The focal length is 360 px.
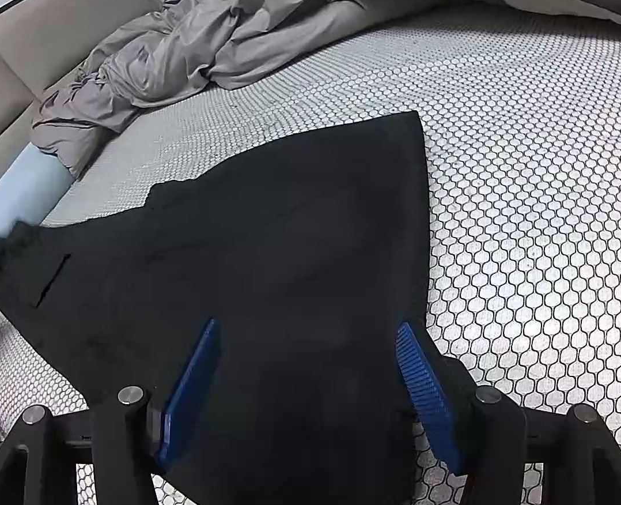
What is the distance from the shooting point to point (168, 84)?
669mm

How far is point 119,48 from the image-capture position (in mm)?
784

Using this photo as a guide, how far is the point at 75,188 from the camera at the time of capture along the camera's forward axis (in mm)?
680

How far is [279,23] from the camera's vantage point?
1.768ft

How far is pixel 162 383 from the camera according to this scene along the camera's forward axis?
0.075 metres

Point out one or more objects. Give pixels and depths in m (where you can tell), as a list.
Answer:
- honeycomb-patterned mattress (580,244)
- pale blue pillow (16,198): 0.645 m

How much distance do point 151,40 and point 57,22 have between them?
83.4 cm

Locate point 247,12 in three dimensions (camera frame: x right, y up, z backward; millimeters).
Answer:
(-116, 445, -550)

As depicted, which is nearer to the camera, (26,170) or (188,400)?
(188,400)

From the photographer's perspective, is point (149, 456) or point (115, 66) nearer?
point (149, 456)

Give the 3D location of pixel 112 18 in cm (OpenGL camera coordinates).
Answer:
(-89.8, 105.0, -117.3)

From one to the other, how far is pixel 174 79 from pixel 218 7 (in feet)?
0.613

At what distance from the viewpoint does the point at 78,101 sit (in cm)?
72.1

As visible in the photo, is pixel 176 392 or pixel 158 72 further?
pixel 158 72

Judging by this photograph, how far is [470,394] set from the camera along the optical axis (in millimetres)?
74

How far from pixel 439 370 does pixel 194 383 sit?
0.061 m

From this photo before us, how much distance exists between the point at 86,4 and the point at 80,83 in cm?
82.1

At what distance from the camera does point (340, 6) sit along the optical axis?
1.636 ft
